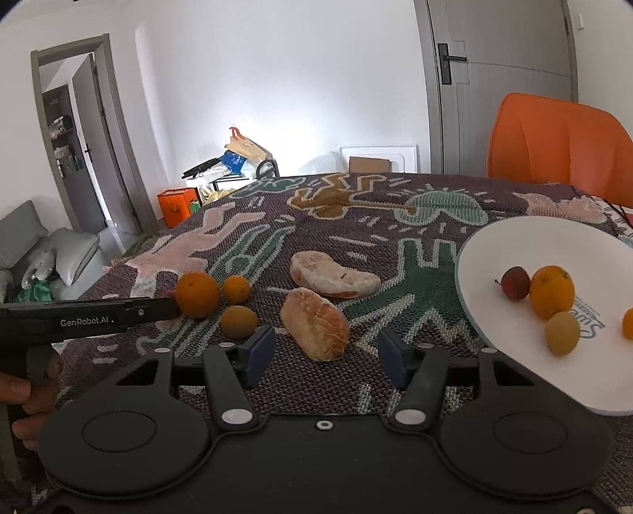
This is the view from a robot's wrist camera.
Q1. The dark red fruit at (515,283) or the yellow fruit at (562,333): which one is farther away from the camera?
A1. The dark red fruit is farther.

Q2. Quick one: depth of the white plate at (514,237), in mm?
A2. Its depth is about 216 mm.

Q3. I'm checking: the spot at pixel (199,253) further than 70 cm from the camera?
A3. Nope.

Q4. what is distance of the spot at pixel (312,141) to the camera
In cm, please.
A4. Roughly 173.3 cm from the viewpoint.

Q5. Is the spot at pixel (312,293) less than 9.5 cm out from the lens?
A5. Nope.

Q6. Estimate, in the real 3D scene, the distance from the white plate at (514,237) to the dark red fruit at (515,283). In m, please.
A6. Best guess: 0.056 m.

